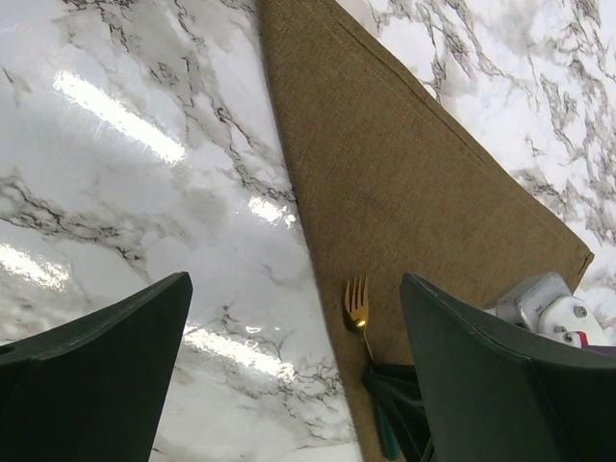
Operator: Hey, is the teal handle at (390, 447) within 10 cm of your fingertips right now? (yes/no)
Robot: no
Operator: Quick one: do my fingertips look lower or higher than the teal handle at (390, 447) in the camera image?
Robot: higher
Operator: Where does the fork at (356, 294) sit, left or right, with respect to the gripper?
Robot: right
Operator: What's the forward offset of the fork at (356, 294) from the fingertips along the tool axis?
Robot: 7.4 cm
